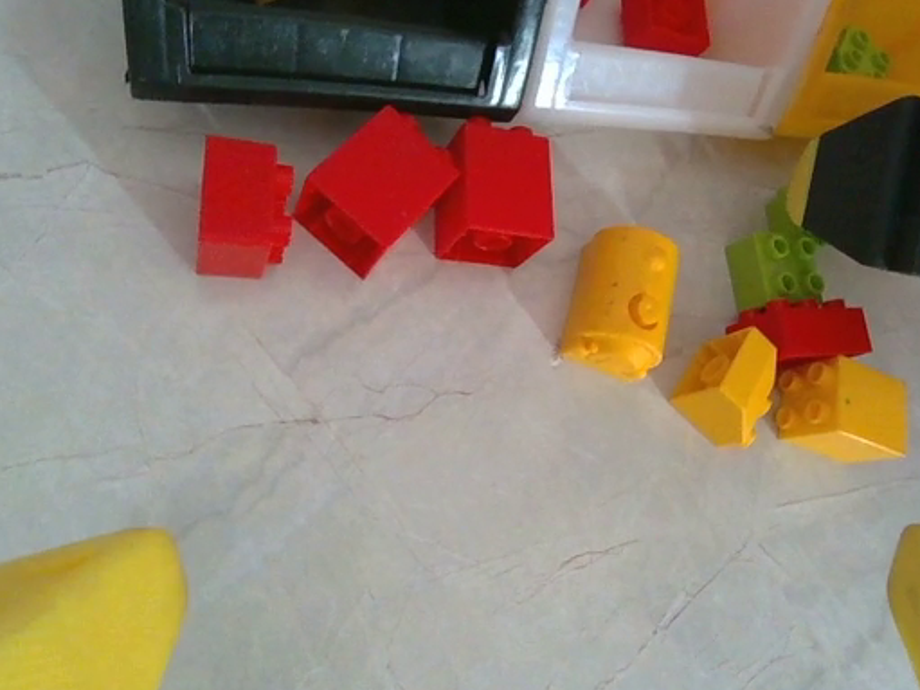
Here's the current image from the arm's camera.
will need to grip the yellow cylinder at column 625, row 278, how wide is it
Roughly is fine.

Approximately 35 millimeters.

will need to grip the small red plastic brick at column 386, row 177, how wide is it
Roughly is fine.

Approximately 31 millimeters.

will need to grip the lime green brick at column 769, row 267, how wide is it
Roughly is fine.

Approximately 36 millimeters.

how long is the thing, the yellow cylinder at column 625, row 278
Roughly is fine.

Approximately 54 millimeters.

Which is closer: the yellow cylinder at column 625, row 278, the small red plastic brick at column 386, row 177?

The small red plastic brick.

How long would the small red plastic brick at column 386, row 177 be if I held it up to a ruler? Roughly is fine.

Approximately 48 millimeters.

